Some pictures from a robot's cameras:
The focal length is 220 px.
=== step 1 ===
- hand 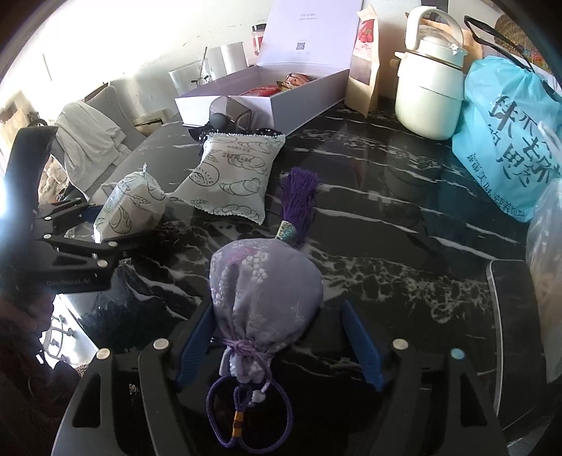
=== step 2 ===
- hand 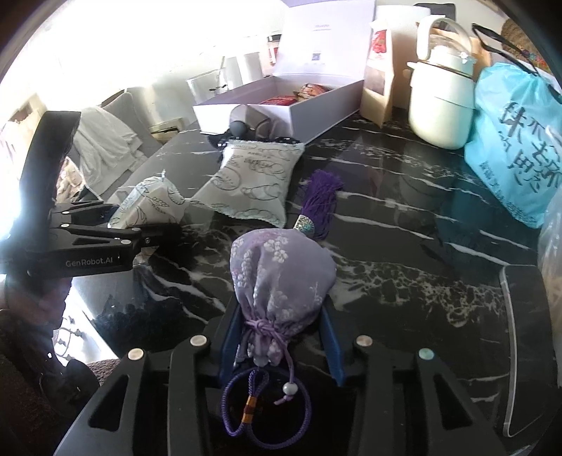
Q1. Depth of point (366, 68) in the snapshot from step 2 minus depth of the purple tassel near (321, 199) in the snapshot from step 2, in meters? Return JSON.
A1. {"answer_m": 0.060}

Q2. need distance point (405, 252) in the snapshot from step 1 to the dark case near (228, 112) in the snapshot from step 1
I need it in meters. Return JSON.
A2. {"answer_m": 0.228}

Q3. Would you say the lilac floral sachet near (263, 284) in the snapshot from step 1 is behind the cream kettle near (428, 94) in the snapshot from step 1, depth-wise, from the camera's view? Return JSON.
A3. {"answer": false}

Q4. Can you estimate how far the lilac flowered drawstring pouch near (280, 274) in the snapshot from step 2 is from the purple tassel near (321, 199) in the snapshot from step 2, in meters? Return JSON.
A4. {"answer_m": 0.096}

